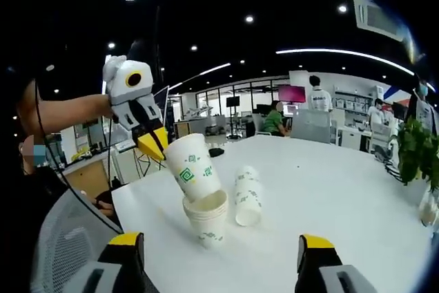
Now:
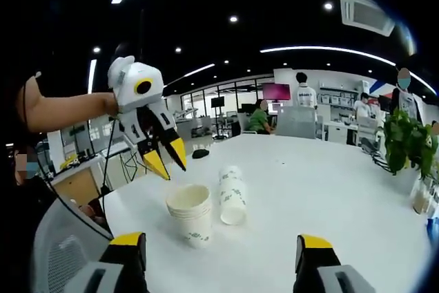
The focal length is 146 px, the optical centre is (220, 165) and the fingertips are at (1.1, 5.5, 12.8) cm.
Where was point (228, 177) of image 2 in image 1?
[245, 178]
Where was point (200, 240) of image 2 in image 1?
[214, 240]
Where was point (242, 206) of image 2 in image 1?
[258, 209]
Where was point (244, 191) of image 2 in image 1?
[260, 193]
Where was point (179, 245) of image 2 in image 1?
[192, 244]
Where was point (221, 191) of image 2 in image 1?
[237, 192]
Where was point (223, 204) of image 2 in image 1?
[239, 205]
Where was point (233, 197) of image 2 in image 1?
[249, 198]
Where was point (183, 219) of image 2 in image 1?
[196, 219]
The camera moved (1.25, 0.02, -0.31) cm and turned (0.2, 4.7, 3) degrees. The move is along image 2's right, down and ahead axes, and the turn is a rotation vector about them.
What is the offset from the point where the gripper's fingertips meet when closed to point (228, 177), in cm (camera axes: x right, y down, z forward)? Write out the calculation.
Match in image 1: (245, 178)
Lens distortion: small
Without the rotation = (245, 178) rotated by (-0.2, -4.7, -3) degrees = (233, 177)
Disparity in x = 233 − 228 = 5 px, too small to triangulate
Depth by eye ≈ 37.9 cm
Right of the camera = (x − centre x) × depth ÷ focal length = (228 − 220) × 37.9 ÷ 146 = 2.1 cm
Down from the camera = (y − centre y) × depth ÷ focal length = (177 − 165) × 37.9 ÷ 146 = 3.1 cm
Offset = (right, down, depth) − fingertips = (2.1, 3.1, 37.9) − (1.1, 5.5, 12.8) = (1.0, -2.4, 25.1) cm
If I closed now, would that point be between the fingertips? no
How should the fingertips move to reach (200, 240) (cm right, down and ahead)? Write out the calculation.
Match in image 1: (214, 240)
Lens distortion: small
Without the rotation = (214, 240) rotated by (-0.2, -4.7, -3) degrees = (206, 242)
Disparity in x = 206 − 200 = 6 px, too small to triangulate
Depth by eye ≈ 23.4 cm
Right of the camera ≈ -3.5 cm
Down from the camera ≈ 13.4 cm
Offset = (right, down, depth) − fingertips = (-3.5, 13.4, 23.4) − (1.1, 5.5, 12.8) = (-4.6, 7.9, 10.6) cm
If I closed now, would that point be between the fingertips? no
